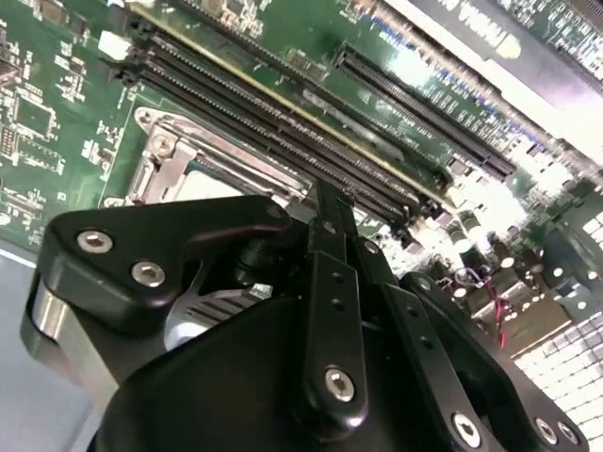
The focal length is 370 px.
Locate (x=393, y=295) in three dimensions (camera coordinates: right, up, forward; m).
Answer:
(0.024, -0.019, 0.097)

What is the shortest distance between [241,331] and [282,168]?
0.11 m

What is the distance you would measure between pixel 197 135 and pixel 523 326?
187 millimetres

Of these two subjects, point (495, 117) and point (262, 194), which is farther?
point (262, 194)

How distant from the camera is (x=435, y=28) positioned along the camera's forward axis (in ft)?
0.25

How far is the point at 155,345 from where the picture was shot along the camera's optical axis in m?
0.07

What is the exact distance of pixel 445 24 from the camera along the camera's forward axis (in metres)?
0.07

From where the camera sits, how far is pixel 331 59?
0.480 feet

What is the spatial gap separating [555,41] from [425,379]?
0.14 meters

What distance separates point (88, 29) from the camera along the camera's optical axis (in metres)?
0.15

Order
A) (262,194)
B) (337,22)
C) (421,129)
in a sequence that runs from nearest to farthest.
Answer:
(337,22), (421,129), (262,194)

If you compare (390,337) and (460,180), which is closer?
(390,337)

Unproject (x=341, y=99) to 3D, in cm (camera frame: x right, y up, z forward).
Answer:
(1.7, 5.2, 15.4)

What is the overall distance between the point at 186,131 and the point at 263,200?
7.3 cm

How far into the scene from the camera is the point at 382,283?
103 mm

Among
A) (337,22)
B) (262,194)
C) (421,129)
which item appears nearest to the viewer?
(337,22)

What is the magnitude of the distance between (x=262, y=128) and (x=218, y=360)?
0.12 meters

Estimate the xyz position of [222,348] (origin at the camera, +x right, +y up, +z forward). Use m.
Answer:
(-0.014, -0.023, 0.068)

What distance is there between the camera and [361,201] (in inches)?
7.05

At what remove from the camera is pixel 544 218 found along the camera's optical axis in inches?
7.14

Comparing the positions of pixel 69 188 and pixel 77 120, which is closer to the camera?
pixel 77 120

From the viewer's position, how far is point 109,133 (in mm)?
172

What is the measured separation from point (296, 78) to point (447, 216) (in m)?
0.09
